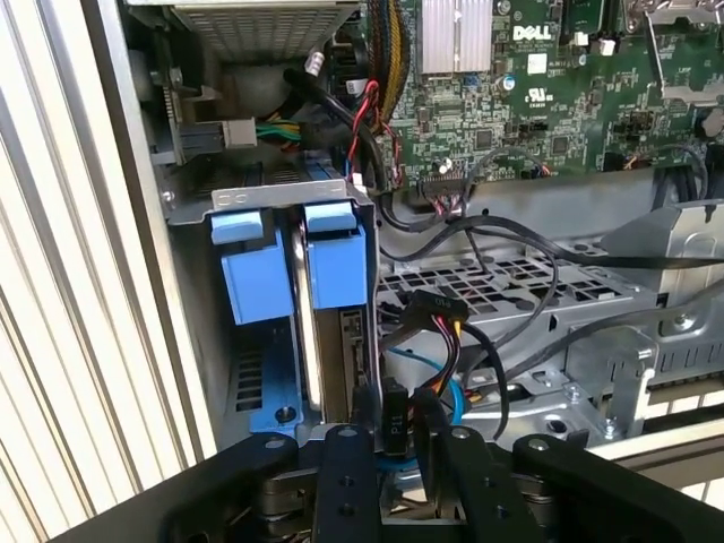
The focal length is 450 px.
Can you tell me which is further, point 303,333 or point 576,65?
point 576,65

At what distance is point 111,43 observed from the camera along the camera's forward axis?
11.3 centimetres

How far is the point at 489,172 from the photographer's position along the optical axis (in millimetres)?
309

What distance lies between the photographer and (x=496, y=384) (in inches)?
9.97

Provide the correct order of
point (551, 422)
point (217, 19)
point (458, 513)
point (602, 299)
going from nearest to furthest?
point (458, 513) → point (217, 19) → point (551, 422) → point (602, 299)

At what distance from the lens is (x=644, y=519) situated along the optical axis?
0.261ft

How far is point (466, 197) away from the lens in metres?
0.306

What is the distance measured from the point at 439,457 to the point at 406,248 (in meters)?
0.225

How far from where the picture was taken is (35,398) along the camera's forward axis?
319mm

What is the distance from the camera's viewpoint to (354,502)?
0.267 ft

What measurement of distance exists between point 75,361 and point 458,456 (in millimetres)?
314

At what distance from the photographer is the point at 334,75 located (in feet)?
0.839

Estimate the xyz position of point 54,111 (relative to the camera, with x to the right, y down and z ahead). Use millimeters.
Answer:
(-182, -98, 262)

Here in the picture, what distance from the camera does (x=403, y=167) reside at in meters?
0.294

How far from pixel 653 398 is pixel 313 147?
0.278 metres

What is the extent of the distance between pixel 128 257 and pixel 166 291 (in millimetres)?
189

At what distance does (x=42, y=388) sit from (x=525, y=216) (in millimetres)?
377

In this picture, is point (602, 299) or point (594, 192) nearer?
point (602, 299)

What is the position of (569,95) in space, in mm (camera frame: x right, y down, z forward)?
(141, -123, 302)

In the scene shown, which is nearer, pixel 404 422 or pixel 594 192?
pixel 404 422

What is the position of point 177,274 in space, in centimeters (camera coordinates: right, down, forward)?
(-5.8, -0.1, 13.9)

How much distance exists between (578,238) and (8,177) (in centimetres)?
40.0

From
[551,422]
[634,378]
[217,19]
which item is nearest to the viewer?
[217,19]
